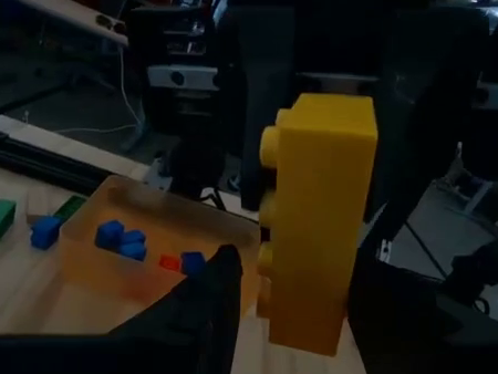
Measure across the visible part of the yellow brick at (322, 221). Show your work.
True size ≈ 2.1 cm
Edges: (269, 213), (358, 228)
Apparent size = √((358 - 269)² + (228 - 213)²) = 90 px
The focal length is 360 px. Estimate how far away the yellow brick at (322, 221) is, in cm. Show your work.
Depth = focal length · true size / apparent size = 360 · 2.1 / 90 = 8.4 cm
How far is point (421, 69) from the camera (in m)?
0.111
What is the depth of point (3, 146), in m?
0.604
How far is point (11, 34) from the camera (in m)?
3.517
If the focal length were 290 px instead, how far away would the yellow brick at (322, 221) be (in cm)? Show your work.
Depth = focal length · true size / apparent size = 290 · 2.1 / 90 = 6.8 cm
